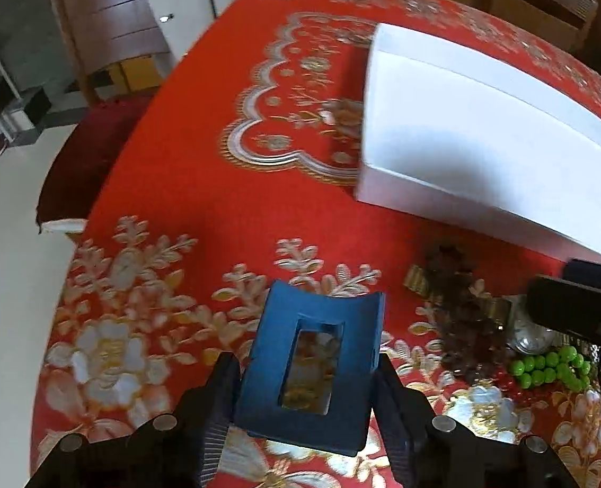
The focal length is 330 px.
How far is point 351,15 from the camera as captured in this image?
33.4 cm

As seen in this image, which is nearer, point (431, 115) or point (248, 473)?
point (248, 473)

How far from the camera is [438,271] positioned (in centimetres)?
17.0

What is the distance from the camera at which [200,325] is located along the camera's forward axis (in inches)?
6.15

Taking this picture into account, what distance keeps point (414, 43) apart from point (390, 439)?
1.082 ft

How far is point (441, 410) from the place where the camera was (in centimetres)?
13.9

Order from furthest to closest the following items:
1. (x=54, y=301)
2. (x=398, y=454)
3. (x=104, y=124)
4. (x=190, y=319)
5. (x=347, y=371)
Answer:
1. (x=54, y=301)
2. (x=104, y=124)
3. (x=190, y=319)
4. (x=347, y=371)
5. (x=398, y=454)

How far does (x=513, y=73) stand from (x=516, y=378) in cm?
29.8

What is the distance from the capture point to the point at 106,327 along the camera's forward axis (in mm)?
153

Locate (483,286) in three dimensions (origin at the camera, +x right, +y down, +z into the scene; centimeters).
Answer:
(10.9, 2.2, 17.2)

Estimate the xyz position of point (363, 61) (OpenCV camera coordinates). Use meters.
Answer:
(0.059, -0.178, 0.275)

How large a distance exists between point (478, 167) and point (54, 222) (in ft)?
2.424

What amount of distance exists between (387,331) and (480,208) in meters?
0.088

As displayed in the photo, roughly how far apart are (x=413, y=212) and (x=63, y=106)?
2096mm

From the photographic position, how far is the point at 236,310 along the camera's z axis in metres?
0.161

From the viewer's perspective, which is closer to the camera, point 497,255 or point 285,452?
point 285,452

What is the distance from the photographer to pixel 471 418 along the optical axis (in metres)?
0.136

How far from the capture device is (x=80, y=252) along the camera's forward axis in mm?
174

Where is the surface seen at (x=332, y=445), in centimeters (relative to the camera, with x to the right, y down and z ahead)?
(1.1, 6.6, 9.2)

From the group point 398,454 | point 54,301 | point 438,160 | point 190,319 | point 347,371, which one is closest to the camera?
point 398,454

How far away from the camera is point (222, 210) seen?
0.617ft

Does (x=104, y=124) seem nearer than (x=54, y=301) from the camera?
Yes

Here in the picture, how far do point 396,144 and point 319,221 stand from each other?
8.7cm
